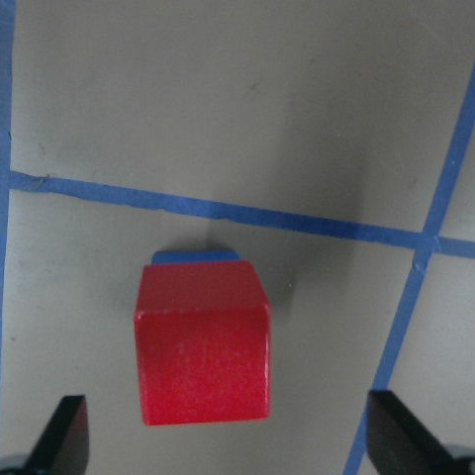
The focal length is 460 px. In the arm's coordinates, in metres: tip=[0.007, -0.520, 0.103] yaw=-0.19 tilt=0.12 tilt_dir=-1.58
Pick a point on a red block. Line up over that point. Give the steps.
Red block: at (202, 314)
Going straight down, the gripper lands at: (220, 382)
Gap right in the image ≈ -0.006 m
Gap up in the image ≈ 0.028 m
Image right, in the arm's axes = (cos(yaw), sin(yaw)) = (cos(-0.19), sin(-0.19)) = (0.982, -0.189)
Image up, in the arm's axes = (-sin(yaw), cos(yaw)) = (0.189, 0.982)
Move = gap right × image right + gap up × image up = -0.006 × (0.982, -0.189) + 0.028 × (0.189, 0.982) = (-0.001, 0.029) m
Goal = tip + move = (0.007, -0.520) + (-0.001, 0.029) = (0.006, -0.491) m
Length of the move = √((-0.001)² + 0.029²) = 0.029 m
Lined up to begin with (within 0.02 m)? 0.029 ≥ 0.02, so no
